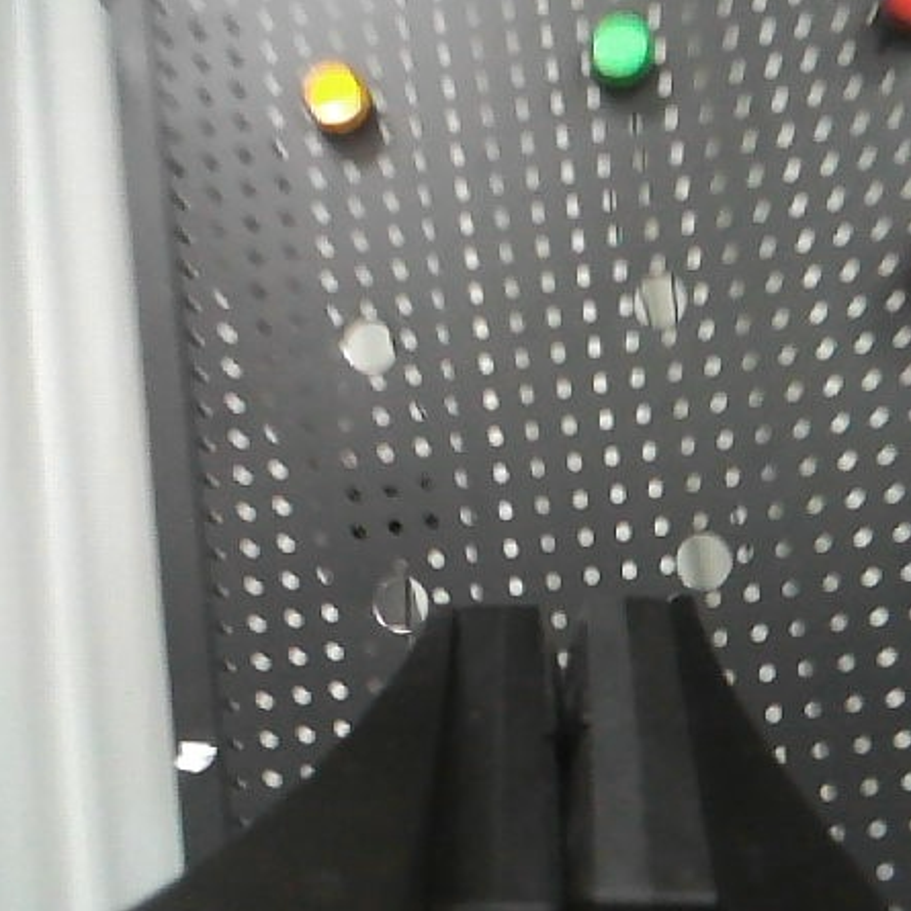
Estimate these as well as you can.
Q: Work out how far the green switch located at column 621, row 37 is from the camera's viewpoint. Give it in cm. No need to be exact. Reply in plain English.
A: The green switch located at column 621, row 37 lies at roughly 42 centimetres from the camera.
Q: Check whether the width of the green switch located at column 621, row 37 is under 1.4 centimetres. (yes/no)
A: no
